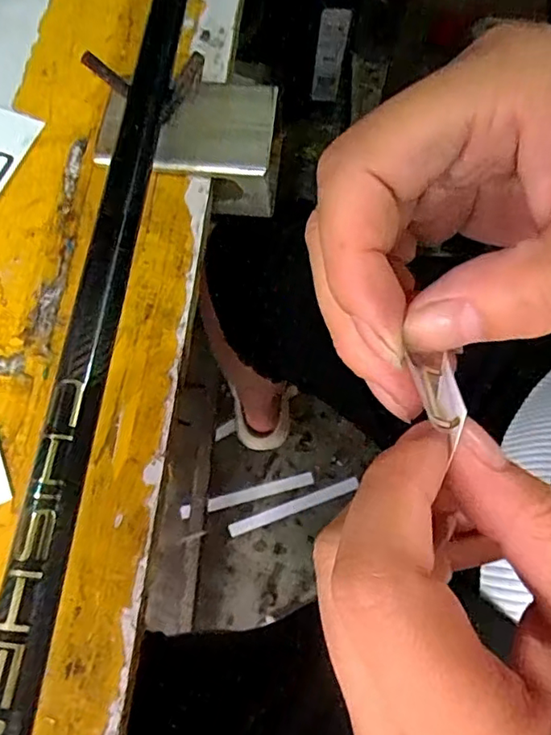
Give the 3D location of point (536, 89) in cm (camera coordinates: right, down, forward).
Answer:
(5.3, -5.6, 11.4)

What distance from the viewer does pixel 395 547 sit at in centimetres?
10.4

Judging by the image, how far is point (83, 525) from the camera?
0.215m

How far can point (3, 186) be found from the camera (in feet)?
0.888

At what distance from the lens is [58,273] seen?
0.834ft

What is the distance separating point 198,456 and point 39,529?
753mm

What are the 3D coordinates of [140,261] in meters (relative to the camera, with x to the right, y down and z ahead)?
(-0.062, -0.048, 0.257)

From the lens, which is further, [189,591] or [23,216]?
[189,591]

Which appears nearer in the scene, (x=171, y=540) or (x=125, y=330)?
(x=125, y=330)

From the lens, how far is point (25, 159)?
0.278 metres

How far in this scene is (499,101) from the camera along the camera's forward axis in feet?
0.377

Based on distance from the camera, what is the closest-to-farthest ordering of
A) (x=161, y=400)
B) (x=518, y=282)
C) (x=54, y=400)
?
1. (x=518, y=282)
2. (x=54, y=400)
3. (x=161, y=400)

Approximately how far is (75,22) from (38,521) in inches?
10.71

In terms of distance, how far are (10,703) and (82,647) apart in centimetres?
3.7

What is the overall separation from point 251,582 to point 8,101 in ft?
2.506

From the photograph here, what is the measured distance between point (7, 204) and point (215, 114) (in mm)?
110

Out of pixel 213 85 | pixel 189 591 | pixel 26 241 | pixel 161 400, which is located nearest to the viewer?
pixel 161 400

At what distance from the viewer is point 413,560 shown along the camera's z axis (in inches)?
4.05

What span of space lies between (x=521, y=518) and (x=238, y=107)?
0.239m

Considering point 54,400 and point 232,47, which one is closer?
point 54,400

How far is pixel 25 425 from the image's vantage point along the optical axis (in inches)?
9.04

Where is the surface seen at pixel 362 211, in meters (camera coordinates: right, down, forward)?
(0.019, -0.033, 0.119)

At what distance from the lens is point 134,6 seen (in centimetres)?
31.8
